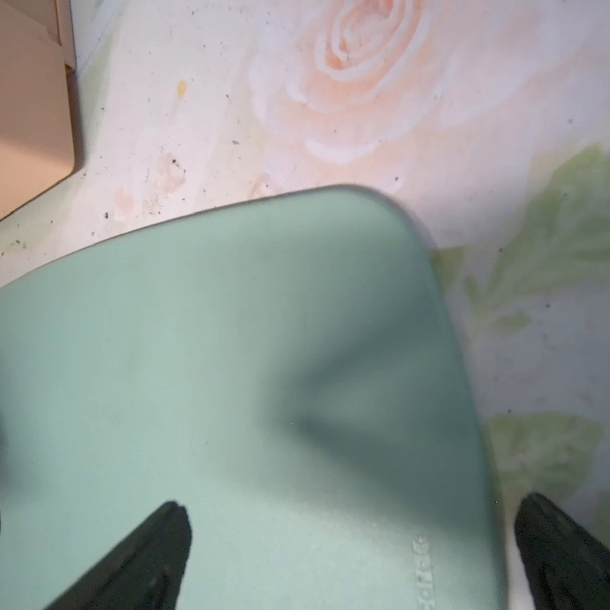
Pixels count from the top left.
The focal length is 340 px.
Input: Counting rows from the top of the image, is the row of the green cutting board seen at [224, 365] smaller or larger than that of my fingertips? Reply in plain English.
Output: The row number is smaller for the green cutting board seen at [224, 365].
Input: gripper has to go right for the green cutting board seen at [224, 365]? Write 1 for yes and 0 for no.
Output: 0
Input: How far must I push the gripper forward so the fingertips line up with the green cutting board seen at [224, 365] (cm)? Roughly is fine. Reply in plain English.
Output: The forward offset of the green cutting board seen at [224, 365] from the gripper's fingertips along the gripper's pointing direction is 5 centimetres.
